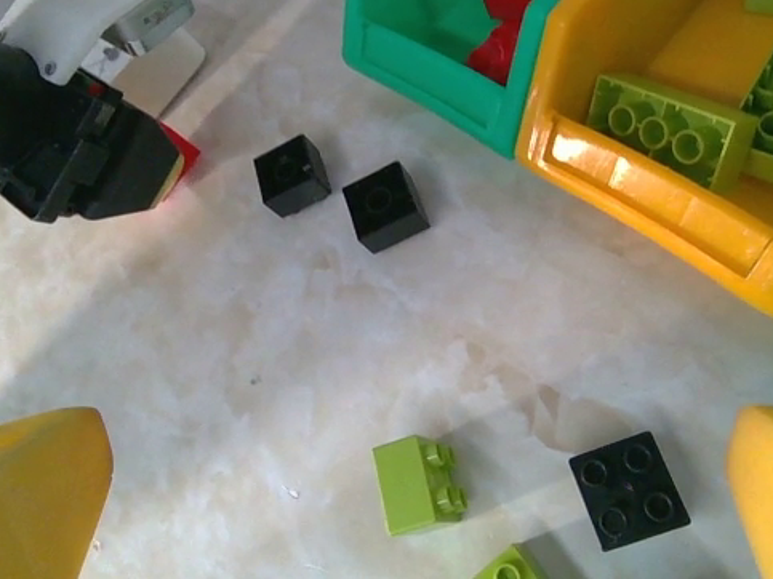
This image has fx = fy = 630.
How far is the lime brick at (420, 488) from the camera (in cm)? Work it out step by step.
Physical size ≈ 3.2 cm
Edge pixels: (406, 437), (431, 526)
Apparent size = √((431 - 406)² + (526 - 437)²) = 92 px
Depth = focal length · physical size / apparent size = 630 · 3.2 / 92 = 21.9 cm
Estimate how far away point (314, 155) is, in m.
0.34
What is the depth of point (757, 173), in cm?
25.4
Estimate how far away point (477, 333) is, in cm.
28.2
